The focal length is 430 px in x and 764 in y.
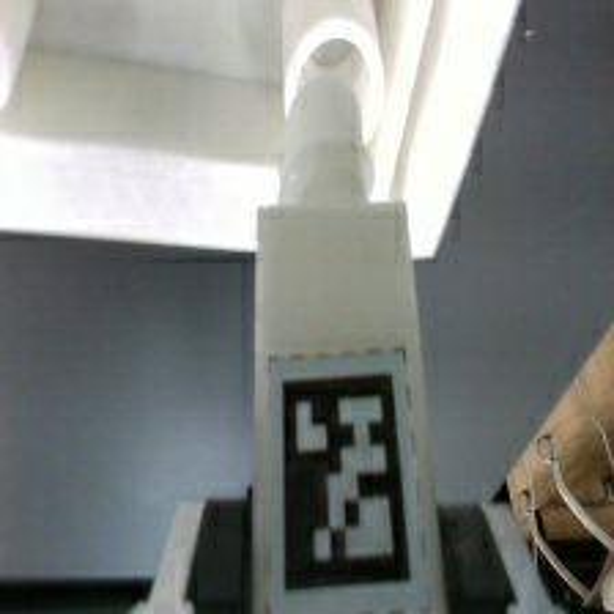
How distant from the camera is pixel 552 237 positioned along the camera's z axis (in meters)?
0.225

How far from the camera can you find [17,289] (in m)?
0.215

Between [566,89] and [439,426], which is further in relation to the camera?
[439,426]

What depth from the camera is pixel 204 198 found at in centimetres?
15.5

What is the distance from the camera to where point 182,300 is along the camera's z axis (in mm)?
227

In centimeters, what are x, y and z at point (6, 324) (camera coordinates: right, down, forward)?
(-15.9, 0.7, 22.7)

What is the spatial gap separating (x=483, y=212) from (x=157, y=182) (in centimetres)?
15.1

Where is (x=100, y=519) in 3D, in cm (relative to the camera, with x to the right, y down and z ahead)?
(-16.9, 9.8, 34.7)

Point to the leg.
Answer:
(338, 330)

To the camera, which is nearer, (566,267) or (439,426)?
(566,267)

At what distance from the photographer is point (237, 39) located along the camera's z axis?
157mm

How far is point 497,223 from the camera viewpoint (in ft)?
0.713

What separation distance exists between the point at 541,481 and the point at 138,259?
227.3 centimetres

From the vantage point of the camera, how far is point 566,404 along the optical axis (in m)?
1.801

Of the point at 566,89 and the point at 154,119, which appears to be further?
the point at 566,89

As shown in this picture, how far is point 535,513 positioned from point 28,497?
2411mm

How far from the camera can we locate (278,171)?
152 millimetres

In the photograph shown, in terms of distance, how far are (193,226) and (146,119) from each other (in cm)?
2.6
